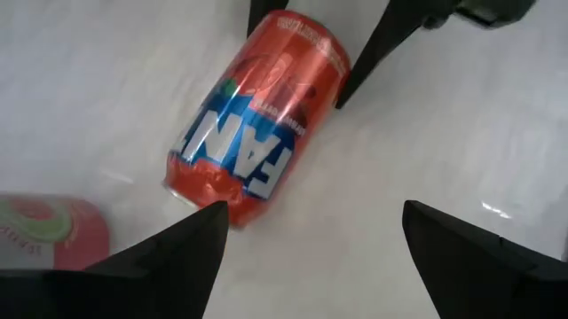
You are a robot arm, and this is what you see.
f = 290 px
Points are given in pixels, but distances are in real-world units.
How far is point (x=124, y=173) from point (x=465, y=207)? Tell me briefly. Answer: Somewhere around 25.7 centimeters.
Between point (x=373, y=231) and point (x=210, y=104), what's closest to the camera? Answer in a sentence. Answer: I'd say point (x=210, y=104).
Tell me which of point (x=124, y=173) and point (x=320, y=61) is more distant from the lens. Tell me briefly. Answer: Probably point (x=124, y=173).
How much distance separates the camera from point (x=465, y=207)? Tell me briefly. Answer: Roughly 22.3 centimeters from the viewpoint.
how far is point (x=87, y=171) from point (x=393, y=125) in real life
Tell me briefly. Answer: Roughly 22.9 centimeters in a straight line.
